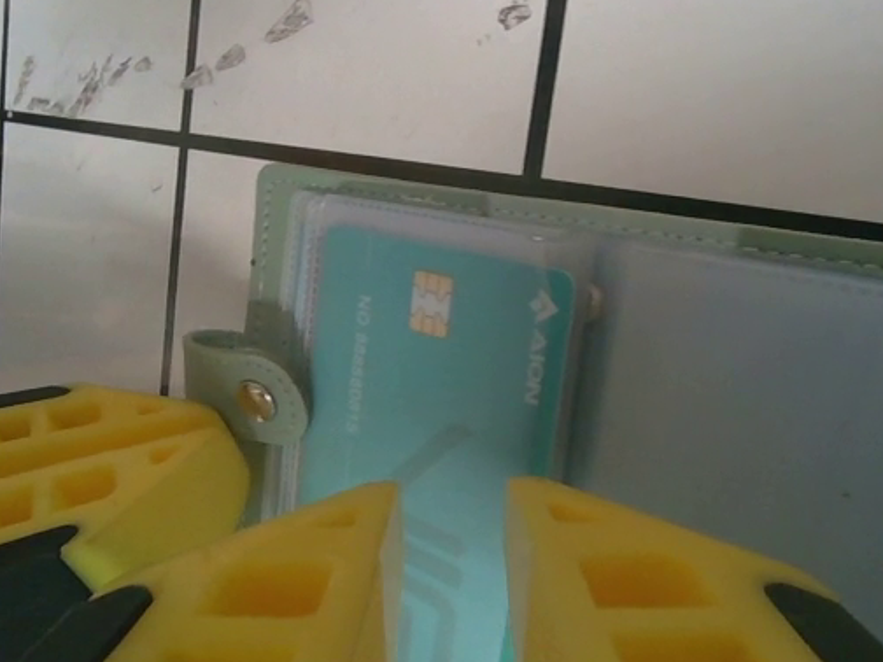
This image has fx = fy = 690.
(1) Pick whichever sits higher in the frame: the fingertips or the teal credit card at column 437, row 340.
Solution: the teal credit card at column 437, row 340
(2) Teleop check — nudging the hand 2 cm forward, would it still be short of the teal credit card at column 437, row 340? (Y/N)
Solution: Y
